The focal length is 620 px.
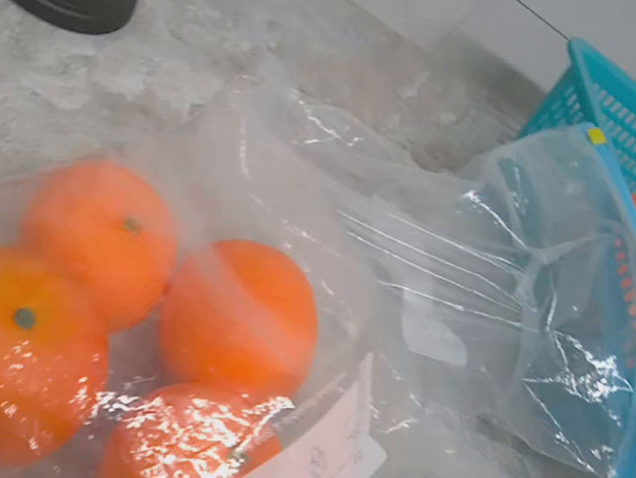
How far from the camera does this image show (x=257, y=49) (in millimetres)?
467

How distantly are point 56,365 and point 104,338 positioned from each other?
0.02 meters

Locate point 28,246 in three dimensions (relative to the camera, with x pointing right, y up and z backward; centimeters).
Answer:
(-11.3, -0.2, -22.4)

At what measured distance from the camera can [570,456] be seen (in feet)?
1.35

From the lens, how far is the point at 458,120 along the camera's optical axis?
61.3 centimetres

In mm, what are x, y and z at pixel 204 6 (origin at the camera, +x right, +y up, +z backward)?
(-84, 151, -453)

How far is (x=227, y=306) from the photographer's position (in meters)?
0.25

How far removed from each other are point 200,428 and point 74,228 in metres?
0.09

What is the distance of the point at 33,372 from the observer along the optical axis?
0.19 metres

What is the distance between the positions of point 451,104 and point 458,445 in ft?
1.07

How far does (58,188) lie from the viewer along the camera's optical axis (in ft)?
0.80

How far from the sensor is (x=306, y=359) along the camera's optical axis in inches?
10.21

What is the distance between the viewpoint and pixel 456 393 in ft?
1.36

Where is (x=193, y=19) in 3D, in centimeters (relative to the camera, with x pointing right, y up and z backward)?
(-8.9, 13.9, -43.7)

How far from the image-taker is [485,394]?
43.4 centimetres

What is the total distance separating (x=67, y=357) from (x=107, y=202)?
6.8 centimetres
